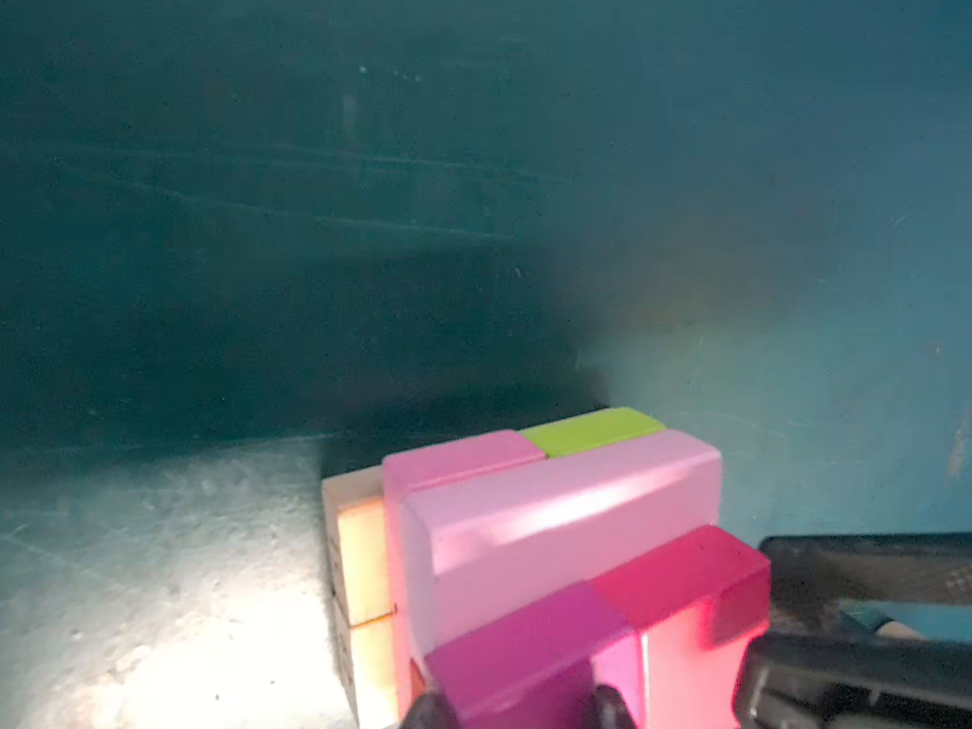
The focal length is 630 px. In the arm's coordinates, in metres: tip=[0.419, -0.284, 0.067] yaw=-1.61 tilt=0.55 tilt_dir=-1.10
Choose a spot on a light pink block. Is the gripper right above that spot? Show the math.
Light pink block: at (520, 531)
Going straight down, the gripper lands at: (508, 713)
Error right in the image ≈ 0.008 m
Error up in the image ≈ 0.020 m
Image right, in the arm's axes = (cos(yaw), sin(yaw)) = (cos(-1.61), sin(-1.61)) = (-0.039, -0.999)
Image up, in the arm's axes = (-sin(yaw), cos(yaw)) = (0.999, -0.039)
Move = error right · image right + error up · image up = 0.008 · (-0.039, -0.999) + 0.020 · (0.999, -0.039) = (0.020, -0.009) m
Goal = tip + move = (0.419, -0.284) + (0.020, -0.009) = (0.439, -0.293) m
Length of the move = √(0.020² + (-0.009)²) = 0.022 m
Lined up (within 0.02 m)? 0.022 ≥ 0.02, so no
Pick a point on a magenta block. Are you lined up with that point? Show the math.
Magenta block: at (520, 672)
Going straight down, the gripper lands at: (508, 713)
Error right in the image ≈ 0.002 m
Error up in the image ≈ 0.006 m
Image right, in the arm's axes = (cos(yaw), sin(yaw)) = (cos(-1.61), sin(-1.61)) = (-0.039, -0.999)
Image up, in the arm's axes = (-sin(yaw), cos(yaw)) = (0.999, -0.039)
Move = error right · image right + error up · image up = 0.002 · (-0.039, -0.999) + 0.006 · (0.999, -0.039) = (0.006, -0.002) m
Goal = tip + move = (0.419, -0.284) + (0.006, -0.002) = (0.425, -0.286) m
Length of the move = √(0.006² + (-0.002)²) = 0.006 m
Lined up (within 0.02 m)? 0.006 < 0.02, so yes
